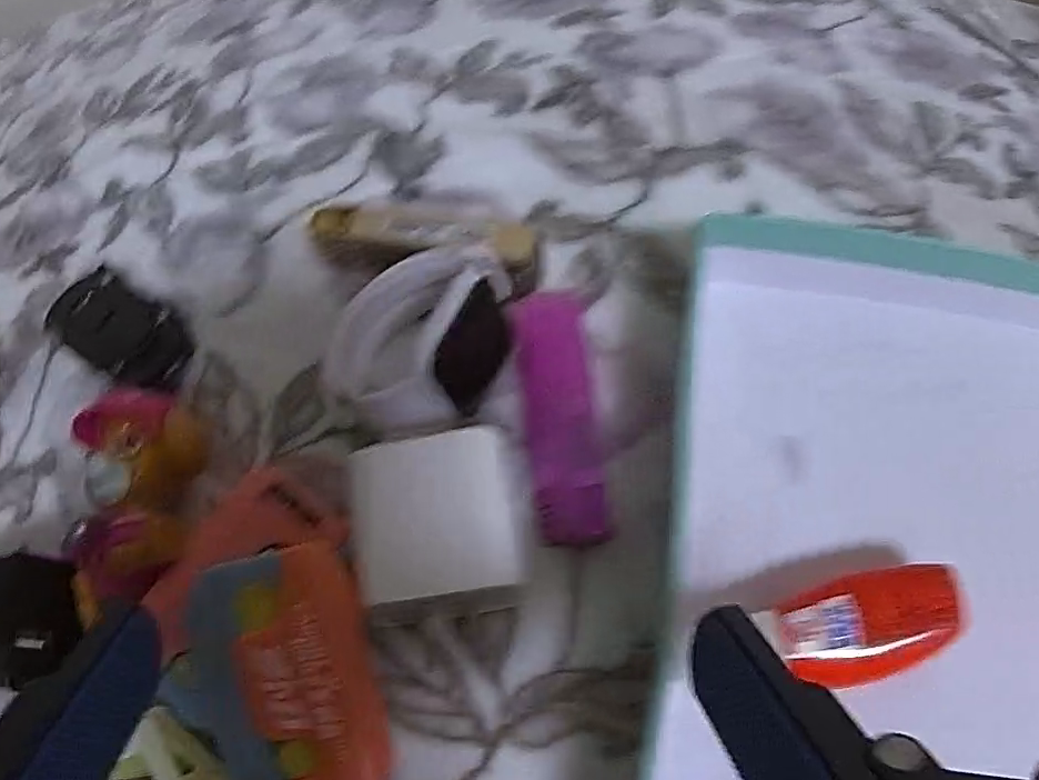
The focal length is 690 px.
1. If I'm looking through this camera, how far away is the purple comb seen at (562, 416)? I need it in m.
Around 0.191 m.
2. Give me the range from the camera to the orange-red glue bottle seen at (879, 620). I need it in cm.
About 12.9 cm.
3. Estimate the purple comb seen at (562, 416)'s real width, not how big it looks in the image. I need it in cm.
2.2 cm or so.
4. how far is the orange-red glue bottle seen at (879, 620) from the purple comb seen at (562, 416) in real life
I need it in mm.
Close to 104 mm.
